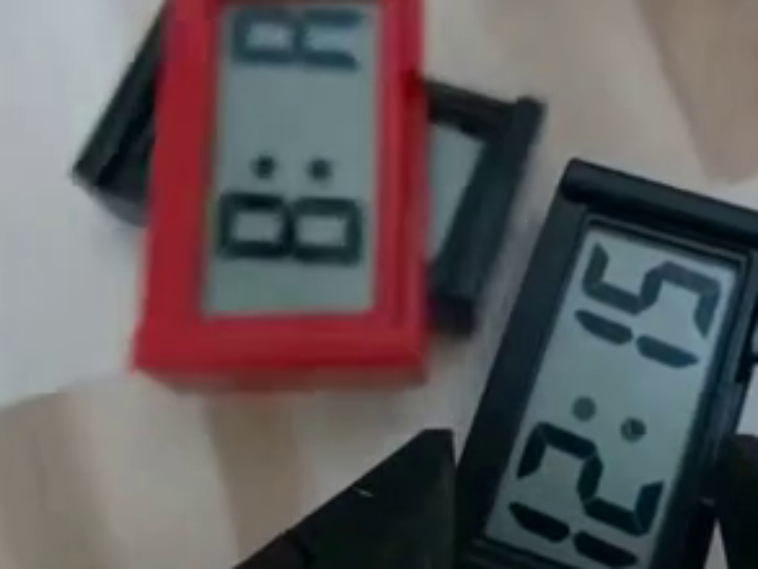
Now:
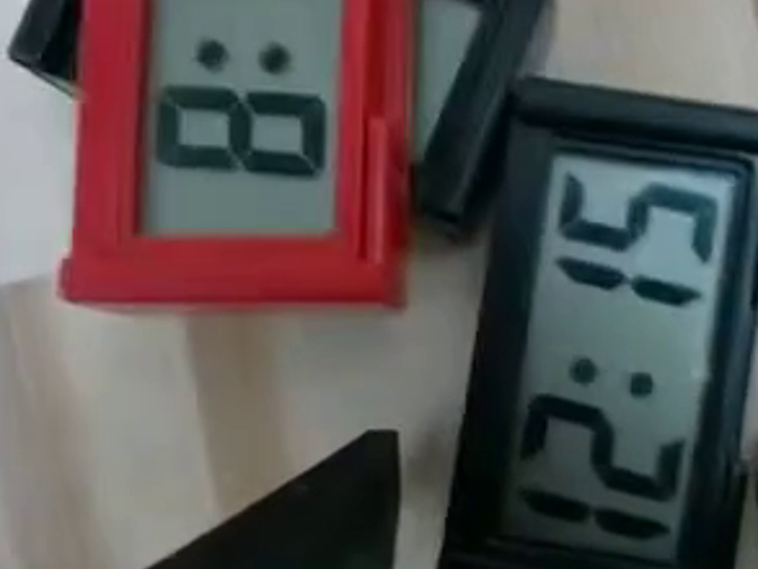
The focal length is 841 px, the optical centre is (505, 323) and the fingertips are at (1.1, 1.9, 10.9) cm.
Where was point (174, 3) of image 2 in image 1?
[233, 127]
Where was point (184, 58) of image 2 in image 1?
[241, 170]
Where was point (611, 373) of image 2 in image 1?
[609, 415]
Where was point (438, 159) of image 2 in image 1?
[452, 256]
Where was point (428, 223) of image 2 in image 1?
[443, 310]
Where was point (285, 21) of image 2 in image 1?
[327, 141]
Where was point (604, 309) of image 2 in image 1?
[610, 359]
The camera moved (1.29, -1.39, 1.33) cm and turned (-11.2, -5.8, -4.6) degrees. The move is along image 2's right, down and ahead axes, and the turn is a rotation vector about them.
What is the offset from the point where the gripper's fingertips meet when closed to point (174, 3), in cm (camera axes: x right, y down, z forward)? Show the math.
In image 1: (233, 127)
Lens distortion: small
Without the rotation = (233, 127) rotated by (11.2, 5.8, 4.6) degrees = (333, -68)
Parallax in x = 333 - 174 = 159 px
Pixels from centre = 333 - 505 = -172 px
Depth = (focal length * move right - pixels from centre * move ahead) / parallax = (841 * 1.29 - (-172) * 1.33) / 159 = (1084.89 - (-228.76)) / 159 = 1313.65 / 159 = 8.3 cm
Right of the camera = (x - centre x) * depth / focal length = (174 - 505) * 8.3 / 841 = -3.3 cm
Down from the camera = (y - centre y) * depth / focal length = (3 - 323) * 8.3 / 841 = -3.2 cm
Offset = (right, down, depth) - fingertips = (-3.3, -3.2, 8.3) - (1.1, 1.9, 10.9) = (-4.4, -5.1, -2.6) cm
Is that point where the fingertips would close? no
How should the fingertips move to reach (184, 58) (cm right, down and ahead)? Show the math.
In image 1: (241, 170)
Lens distortion: small
Without the rotation = (241, 170) rotated by (11.2, 5.8, 4.6) degrees = (340, -20)
Parallax in x = 340 - 184 = 156 px
Pixels from centre = 340 - 505 = -165 px
Depth = (focal length * move right - pixels from centre * move ahead) / parallax = (841 * 1.29 - (-165) * 1.33) / 156 = (1084.89 - (-219.45)) / 156 = 1304.34 / 156 = 8.4 cm
Right of the camera = (x - centre x) * depth / focal length = (184 - 505) * 8.4 / 841 = -3.2 cm
Down from the camera = (y - centre y) * depth / focal length = (58 - 323) * 8.4 / 841 = -2.6 cm
Offset = (right, down, depth) - fingertips = (-3.2, -2.6, 8.4) - (1.1, 1.9, 10.9) = (-4.3, -4.5, -2.5) cm
Is that point where the fingertips would close? no
